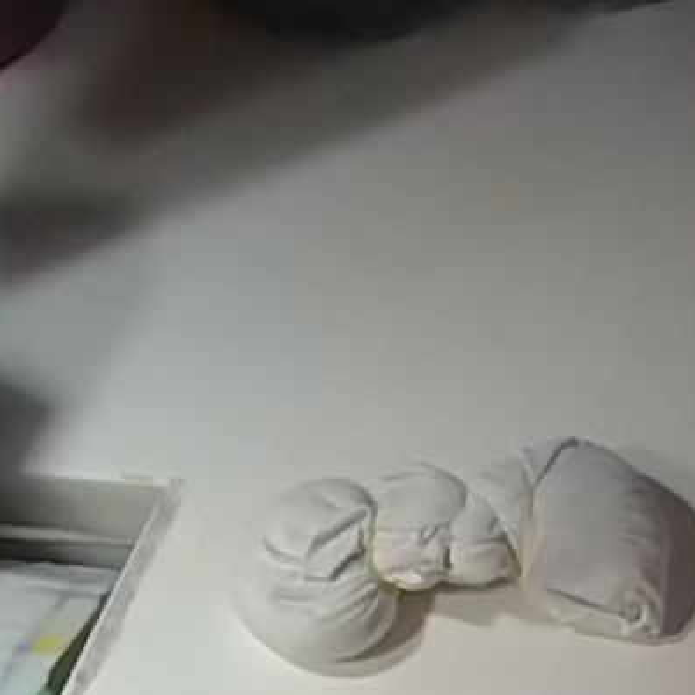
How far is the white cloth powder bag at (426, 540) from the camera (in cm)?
43.8
